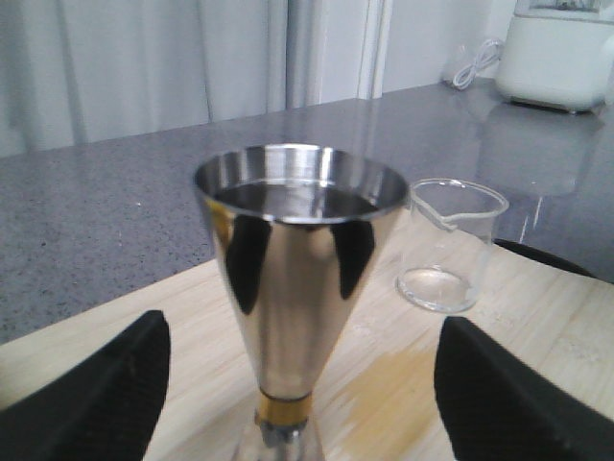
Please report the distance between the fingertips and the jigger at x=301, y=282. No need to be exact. Looks like 3 centimeters.
